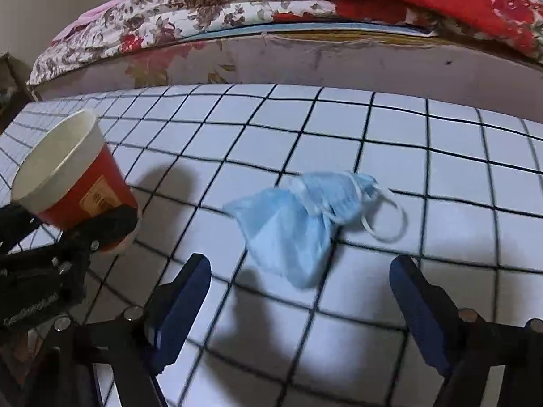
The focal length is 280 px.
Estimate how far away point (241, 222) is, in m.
0.126
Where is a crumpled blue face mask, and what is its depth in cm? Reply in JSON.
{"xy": [301, 219], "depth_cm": 12.5}
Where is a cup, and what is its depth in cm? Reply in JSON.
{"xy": [73, 179], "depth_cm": 10.7}
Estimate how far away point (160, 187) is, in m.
0.188
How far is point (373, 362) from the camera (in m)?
0.100
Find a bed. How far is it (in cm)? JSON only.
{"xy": [341, 71], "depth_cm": 26.5}
